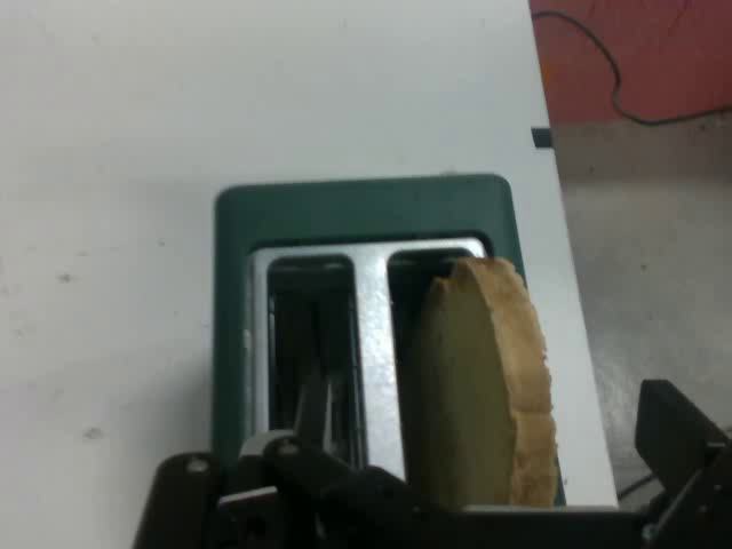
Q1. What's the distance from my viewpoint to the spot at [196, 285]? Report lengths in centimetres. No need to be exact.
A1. Its depth is about 45cm.

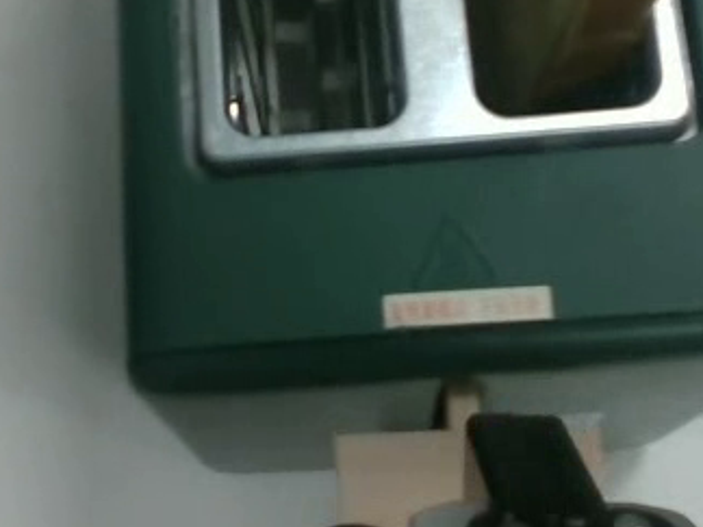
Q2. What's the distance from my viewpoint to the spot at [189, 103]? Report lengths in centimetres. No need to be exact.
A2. Its depth is about 25cm.

